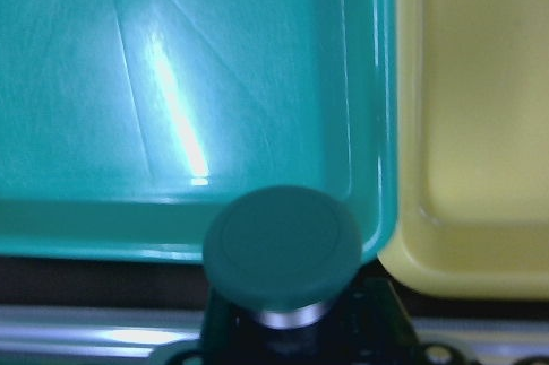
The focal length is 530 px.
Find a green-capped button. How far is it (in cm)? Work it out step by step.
Position in the image: (282, 249)
Endpoints: (204, 249), (360, 249)
Span in the image = 360 - 204 = 156 px
Physical span ≈ 3.9 cm
Depth = focal length · physical span / span in the image = 530 · 3.9 / 156 = 13.2 cm
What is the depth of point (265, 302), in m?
0.119
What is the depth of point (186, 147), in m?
0.270
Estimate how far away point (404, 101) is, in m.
0.233
